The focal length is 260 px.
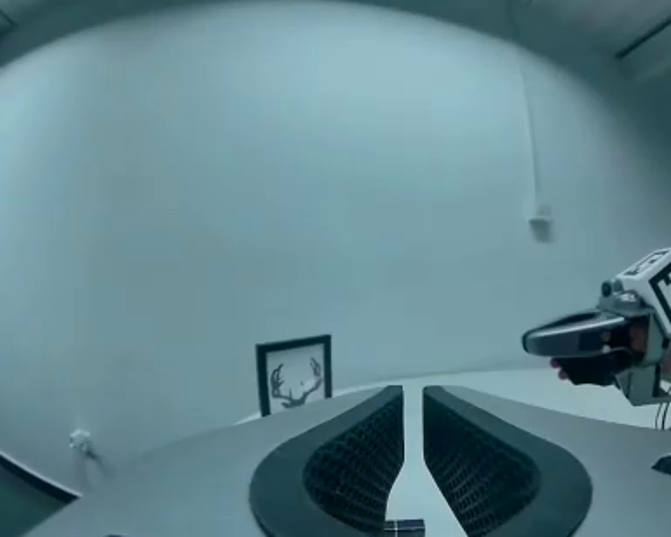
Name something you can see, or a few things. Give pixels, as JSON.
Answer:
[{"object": "small dark tube", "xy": [405, 527]}]

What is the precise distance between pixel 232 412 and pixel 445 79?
1.38 meters

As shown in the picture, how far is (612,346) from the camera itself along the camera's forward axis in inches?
6.31

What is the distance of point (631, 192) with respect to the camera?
75.7 centimetres

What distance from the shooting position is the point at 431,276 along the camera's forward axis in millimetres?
791

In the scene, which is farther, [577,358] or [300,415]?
[577,358]

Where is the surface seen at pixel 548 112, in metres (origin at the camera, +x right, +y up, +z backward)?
(0.877, 0.695, -0.785)

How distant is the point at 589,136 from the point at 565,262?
0.67 m

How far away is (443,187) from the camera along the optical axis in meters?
0.80

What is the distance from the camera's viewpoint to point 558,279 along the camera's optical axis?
77.1cm

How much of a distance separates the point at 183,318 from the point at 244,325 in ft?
0.66

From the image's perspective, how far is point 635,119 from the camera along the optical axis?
0.76 meters

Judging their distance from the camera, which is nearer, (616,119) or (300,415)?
(300,415)

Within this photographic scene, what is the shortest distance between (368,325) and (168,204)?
0.74m

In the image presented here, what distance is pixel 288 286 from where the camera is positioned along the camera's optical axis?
80.1cm

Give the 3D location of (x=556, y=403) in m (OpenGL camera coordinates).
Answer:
(0.535, -0.362, -0.474)

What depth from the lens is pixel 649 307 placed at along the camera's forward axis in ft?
0.45

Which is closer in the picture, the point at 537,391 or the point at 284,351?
the point at 284,351
